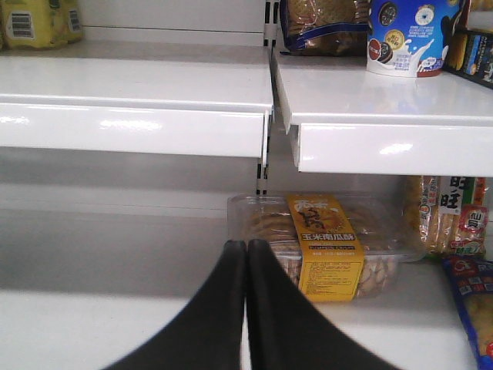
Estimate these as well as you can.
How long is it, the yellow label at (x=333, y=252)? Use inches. Approx. 6.1 inches
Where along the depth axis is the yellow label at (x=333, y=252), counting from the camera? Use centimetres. Approx. 44.3 centimetres
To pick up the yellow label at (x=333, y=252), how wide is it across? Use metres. Approx. 0.073 metres
